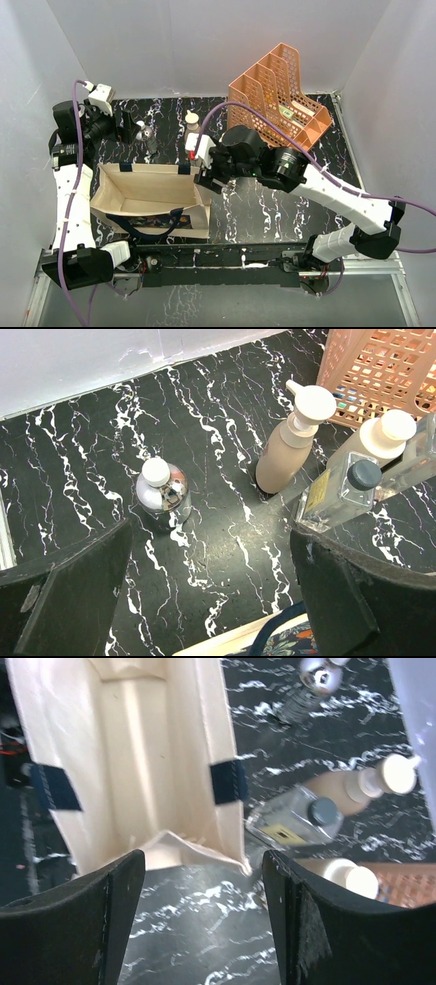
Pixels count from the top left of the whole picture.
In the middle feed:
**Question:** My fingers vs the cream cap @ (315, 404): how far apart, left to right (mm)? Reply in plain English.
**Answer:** The side-to-side move that centers the gripper on the cream cap @ (315, 404) is 117 millimetres to the right.

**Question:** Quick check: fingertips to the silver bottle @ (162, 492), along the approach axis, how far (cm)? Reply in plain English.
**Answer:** Looking down the gripper's axis, the fingertips are behind the silver bottle @ (162, 492) by 14.0 centimetres.

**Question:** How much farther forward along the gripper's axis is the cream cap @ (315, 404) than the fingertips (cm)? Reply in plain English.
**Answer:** Ignoring sideways offset, the cream cap @ (315, 404) is ahead of the fingertips along the tool axis by 19.3 centimetres.

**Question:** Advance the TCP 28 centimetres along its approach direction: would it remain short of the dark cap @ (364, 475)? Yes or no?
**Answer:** No

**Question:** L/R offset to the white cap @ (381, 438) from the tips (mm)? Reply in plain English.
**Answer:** The lateral shift required before the jaws line up with the white cap @ (381, 438) is 235 millimetres to the right.

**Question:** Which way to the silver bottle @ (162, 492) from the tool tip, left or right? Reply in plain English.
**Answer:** To grasp the silver bottle @ (162, 492), the jaws have to slide left.

